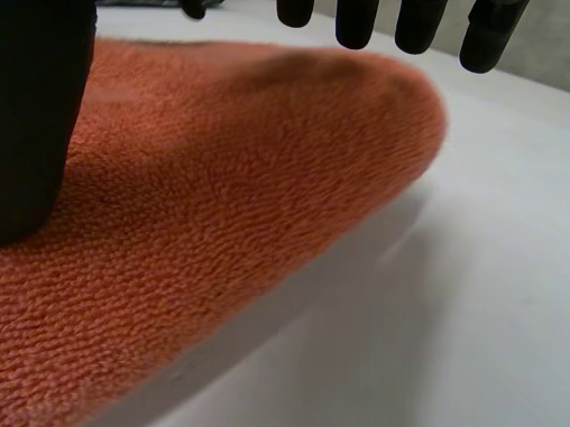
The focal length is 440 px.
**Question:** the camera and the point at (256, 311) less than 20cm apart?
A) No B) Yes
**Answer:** B) Yes

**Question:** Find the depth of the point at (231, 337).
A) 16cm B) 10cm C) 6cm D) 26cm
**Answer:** A) 16cm

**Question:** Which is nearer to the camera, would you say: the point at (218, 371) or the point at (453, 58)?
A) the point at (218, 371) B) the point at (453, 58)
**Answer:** A) the point at (218, 371)

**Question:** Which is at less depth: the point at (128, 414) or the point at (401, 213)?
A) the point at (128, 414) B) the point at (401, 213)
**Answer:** A) the point at (128, 414)

